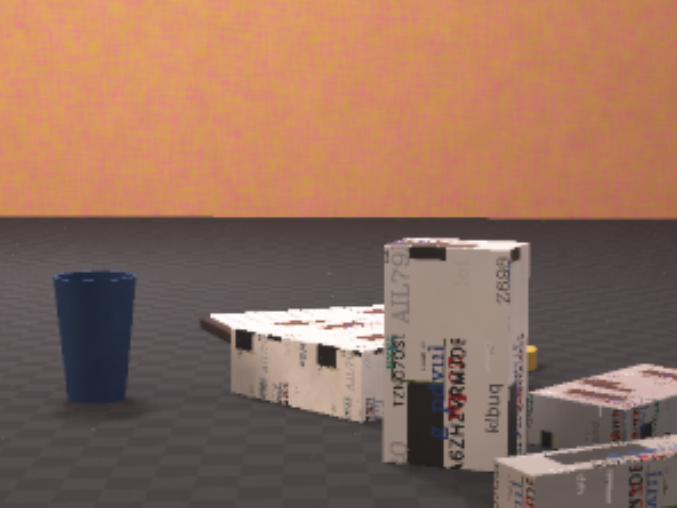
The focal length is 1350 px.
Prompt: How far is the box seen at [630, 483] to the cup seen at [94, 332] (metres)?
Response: About 0.540 m.

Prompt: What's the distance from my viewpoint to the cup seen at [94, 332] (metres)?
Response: Depth: 1.200 m.

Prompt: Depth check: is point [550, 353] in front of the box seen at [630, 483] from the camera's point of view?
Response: No.

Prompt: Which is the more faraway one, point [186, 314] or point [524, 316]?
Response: The more distant is point [186, 314].

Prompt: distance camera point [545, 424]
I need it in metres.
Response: Looks like 1.045 m.

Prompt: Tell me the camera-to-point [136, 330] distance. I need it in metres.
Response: About 1.615 m.

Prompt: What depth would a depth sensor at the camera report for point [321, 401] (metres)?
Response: Approximately 1.168 m.

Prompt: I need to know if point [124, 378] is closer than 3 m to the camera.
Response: Yes.

